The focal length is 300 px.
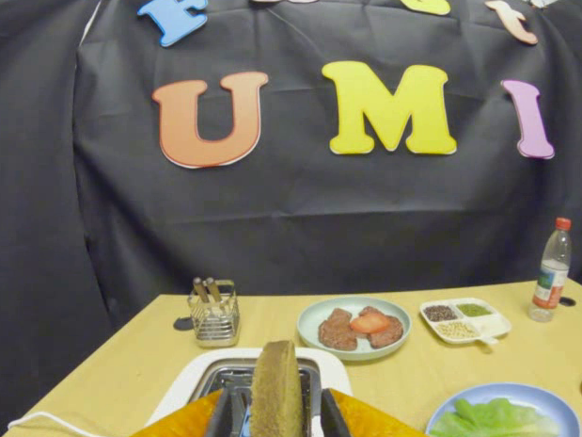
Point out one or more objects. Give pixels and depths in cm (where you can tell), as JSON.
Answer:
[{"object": "wire cutlery holder", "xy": [213, 315]}, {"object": "blue plate", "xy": [564, 418]}, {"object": "bottle", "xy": [551, 270]}, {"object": "leafy greens", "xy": [493, 428], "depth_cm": 18.7}, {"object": "divided seasoning dish", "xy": [464, 320], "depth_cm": 46.8}]

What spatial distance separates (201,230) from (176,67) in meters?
0.557

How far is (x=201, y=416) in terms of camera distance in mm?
91

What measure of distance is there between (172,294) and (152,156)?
0.450m

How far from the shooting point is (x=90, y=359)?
40.5 centimetres

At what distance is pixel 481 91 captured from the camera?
692 mm

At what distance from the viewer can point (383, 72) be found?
28.29 inches

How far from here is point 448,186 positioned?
0.744 meters

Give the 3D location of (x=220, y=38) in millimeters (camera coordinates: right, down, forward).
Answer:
(-199, -621, 715)

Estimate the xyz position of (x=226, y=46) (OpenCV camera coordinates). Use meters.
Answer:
(-0.180, -0.580, 0.721)

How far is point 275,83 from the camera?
74.0 centimetres

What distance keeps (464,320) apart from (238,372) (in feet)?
1.528

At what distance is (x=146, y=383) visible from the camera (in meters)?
0.352

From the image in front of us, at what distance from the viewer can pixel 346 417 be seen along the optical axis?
93 mm

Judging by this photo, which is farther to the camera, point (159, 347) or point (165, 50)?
point (165, 50)

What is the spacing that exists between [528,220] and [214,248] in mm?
951
